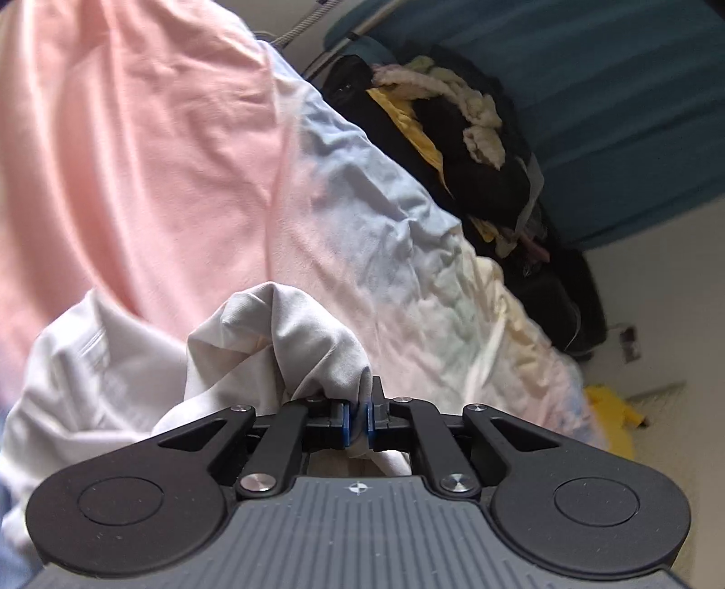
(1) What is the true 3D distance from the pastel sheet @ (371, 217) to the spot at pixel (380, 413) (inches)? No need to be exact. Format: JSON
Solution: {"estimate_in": 9}
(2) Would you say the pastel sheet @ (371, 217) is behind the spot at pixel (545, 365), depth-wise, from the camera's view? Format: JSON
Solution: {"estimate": false}
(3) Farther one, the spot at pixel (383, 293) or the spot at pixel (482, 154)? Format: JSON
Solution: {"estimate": "spot at pixel (482, 154)"}
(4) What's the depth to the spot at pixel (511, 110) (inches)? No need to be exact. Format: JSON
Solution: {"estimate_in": 42}
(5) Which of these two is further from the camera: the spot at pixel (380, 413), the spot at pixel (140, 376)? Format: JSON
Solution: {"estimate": "spot at pixel (140, 376)"}
